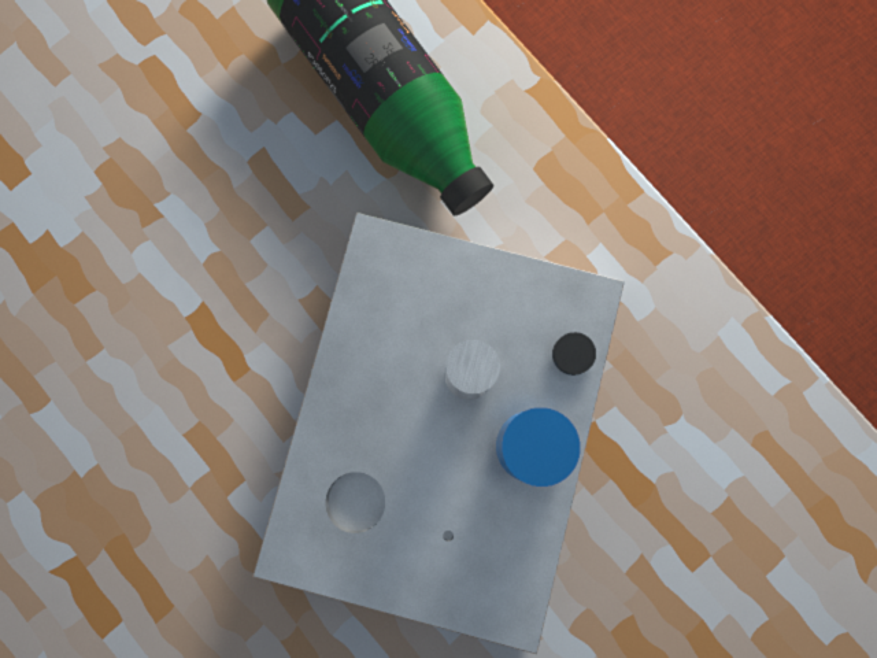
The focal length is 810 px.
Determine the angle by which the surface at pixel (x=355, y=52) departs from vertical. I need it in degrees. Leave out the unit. 71
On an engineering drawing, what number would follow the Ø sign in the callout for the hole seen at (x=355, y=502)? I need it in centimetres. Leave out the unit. 3.3
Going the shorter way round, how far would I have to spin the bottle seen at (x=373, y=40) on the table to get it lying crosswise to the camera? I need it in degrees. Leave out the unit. 54
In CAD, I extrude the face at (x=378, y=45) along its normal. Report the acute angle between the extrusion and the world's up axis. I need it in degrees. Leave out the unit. 6
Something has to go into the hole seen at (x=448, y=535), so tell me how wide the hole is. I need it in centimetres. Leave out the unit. 0.6
